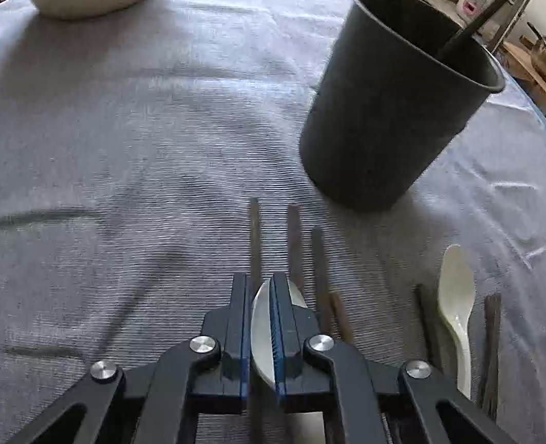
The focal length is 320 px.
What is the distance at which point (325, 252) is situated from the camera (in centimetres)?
16.0

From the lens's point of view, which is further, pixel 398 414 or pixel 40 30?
pixel 40 30

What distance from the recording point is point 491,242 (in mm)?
192

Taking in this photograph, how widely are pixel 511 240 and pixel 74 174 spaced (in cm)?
30.7

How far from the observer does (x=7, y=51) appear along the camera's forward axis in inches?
7.06

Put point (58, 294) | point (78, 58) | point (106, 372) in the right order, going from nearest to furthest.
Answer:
point (106, 372) → point (58, 294) → point (78, 58)

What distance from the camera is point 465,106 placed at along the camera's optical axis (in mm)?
103

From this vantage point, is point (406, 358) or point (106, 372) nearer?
point (106, 372)

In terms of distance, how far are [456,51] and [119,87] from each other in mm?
209

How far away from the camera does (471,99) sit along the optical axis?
9.9 cm

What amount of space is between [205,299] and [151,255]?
0.106ft

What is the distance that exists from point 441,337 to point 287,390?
125 millimetres

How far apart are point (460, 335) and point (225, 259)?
13.6cm

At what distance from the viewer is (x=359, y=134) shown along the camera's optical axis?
0.441ft

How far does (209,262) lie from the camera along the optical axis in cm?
14.5

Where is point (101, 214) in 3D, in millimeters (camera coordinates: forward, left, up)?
(142, 86, 3)

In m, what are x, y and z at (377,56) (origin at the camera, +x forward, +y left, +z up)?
(0.102, -0.040, 0.061)

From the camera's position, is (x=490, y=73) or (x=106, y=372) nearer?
(x=106, y=372)

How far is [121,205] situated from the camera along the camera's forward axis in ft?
0.482

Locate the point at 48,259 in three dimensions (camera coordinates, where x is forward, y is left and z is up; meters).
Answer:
(0.125, 0.109, -0.020)

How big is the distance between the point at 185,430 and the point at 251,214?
4.63 inches

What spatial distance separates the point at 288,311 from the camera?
99 millimetres

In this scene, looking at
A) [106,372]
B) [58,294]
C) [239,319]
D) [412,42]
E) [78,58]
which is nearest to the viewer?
[106,372]
